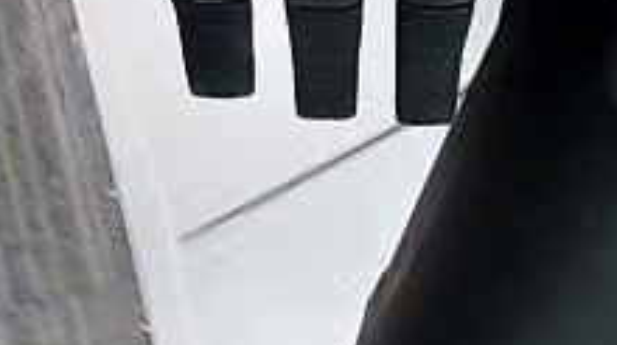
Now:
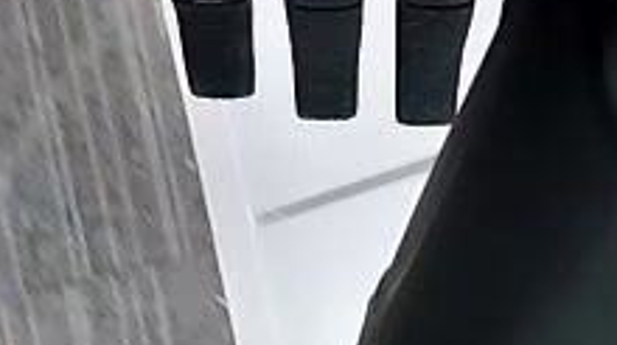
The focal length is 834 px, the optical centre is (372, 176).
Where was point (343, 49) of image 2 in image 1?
on the gripper
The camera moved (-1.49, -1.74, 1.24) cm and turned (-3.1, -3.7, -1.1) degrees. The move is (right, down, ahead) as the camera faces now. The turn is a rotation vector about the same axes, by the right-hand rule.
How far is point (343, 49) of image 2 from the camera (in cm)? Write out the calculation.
Match in image 1: it moves with the camera, so can't triangulate
Estimated depth ≈ 15.8 cm
